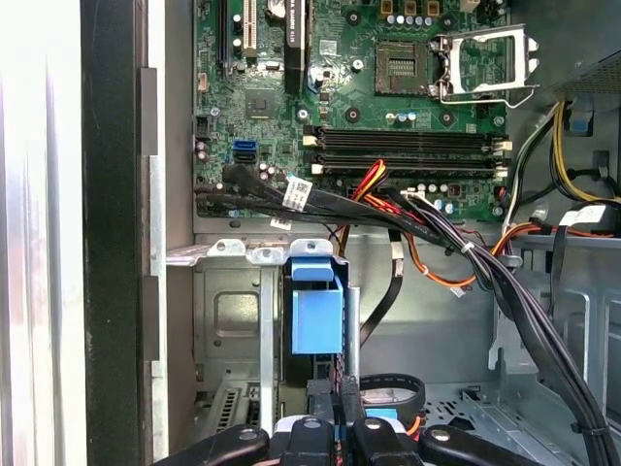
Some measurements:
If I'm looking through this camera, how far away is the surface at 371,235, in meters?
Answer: 0.316 m
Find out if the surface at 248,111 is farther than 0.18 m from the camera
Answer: yes
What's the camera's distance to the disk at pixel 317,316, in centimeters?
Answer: 15.8 cm
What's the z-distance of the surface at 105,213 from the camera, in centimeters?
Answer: 13.4 cm
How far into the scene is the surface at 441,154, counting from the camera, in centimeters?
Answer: 29.9 cm
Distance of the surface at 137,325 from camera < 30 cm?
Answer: yes
